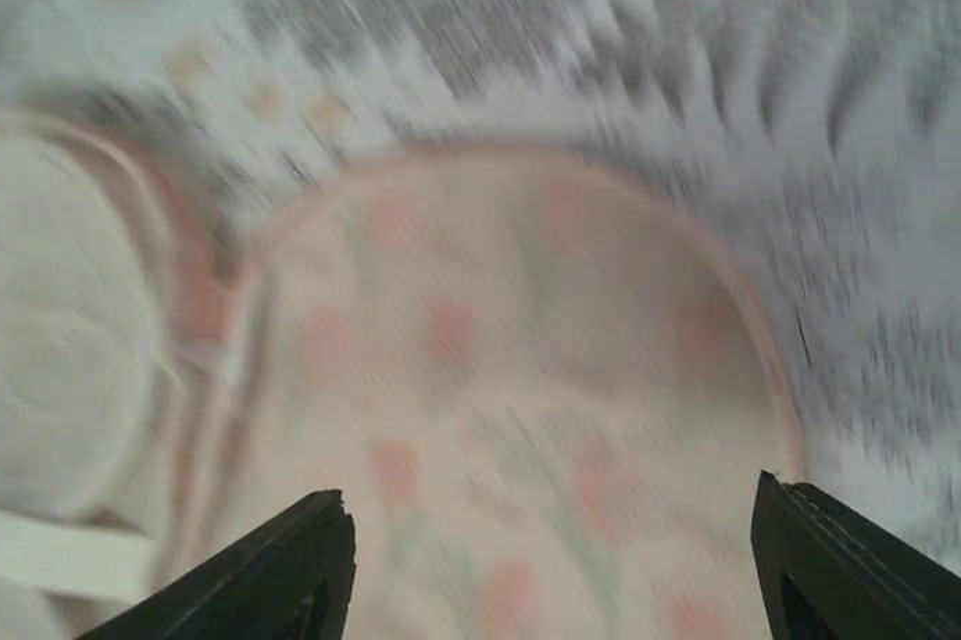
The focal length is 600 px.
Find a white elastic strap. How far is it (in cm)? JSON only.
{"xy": [81, 562], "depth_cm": 20.5}
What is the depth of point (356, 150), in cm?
20.7
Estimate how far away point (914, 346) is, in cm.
15.1
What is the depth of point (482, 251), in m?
0.189
